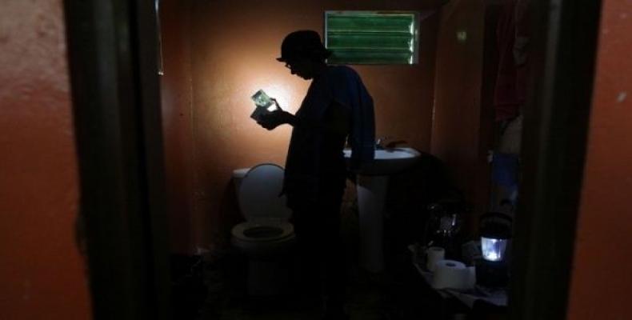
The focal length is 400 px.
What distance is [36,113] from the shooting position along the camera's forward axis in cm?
61

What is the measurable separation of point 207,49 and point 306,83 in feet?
2.19

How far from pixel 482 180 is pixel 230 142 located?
1.57m

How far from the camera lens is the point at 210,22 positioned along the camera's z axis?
100 inches

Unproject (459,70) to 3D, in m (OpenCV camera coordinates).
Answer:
(0.81, -0.51, 2.26)

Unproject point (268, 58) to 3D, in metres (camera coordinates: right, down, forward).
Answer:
(-0.31, -0.66, 2.58)

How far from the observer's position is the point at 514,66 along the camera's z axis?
166 cm

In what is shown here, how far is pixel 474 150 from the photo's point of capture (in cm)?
205

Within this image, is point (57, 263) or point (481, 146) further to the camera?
point (481, 146)

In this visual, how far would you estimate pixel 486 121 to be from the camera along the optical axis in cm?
198

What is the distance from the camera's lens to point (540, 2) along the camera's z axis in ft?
2.16

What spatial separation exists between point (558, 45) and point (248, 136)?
2.19 m

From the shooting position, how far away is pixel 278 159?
268 cm

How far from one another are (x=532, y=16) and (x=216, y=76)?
7.12 ft

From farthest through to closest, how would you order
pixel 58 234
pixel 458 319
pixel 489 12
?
pixel 489 12 → pixel 458 319 → pixel 58 234

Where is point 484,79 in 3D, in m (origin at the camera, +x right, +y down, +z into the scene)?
(0.83, -0.40, 1.97)

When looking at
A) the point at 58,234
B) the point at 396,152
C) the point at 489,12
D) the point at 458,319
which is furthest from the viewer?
the point at 396,152

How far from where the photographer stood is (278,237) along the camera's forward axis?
82.5 inches

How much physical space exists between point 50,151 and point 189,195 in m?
2.02

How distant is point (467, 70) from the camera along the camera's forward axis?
2.15m

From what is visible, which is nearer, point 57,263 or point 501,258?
point 57,263

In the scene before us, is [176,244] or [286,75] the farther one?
[286,75]

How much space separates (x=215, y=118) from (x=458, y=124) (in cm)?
151
